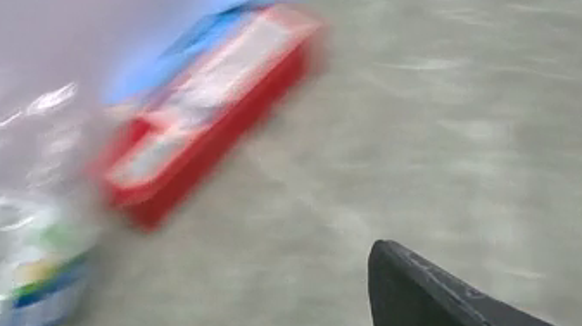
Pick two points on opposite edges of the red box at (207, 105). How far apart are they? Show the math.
True size ≈ 5.8 cm
Opposite edges: (179, 76), (239, 138)
Size in the image = √((239 − 179)² + (138 − 76)²) = 86 px
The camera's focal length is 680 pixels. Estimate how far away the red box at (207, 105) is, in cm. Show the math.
Depth = focal length × true size / size in the image = 680 × 5.8 / 86 = 45.9 cm
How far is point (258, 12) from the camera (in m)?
0.482
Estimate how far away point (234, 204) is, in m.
0.435
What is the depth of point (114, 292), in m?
0.405
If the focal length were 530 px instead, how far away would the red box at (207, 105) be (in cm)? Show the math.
Depth = focal length × true size / size in the image = 530 × 5.8 / 86 = 35.7 cm
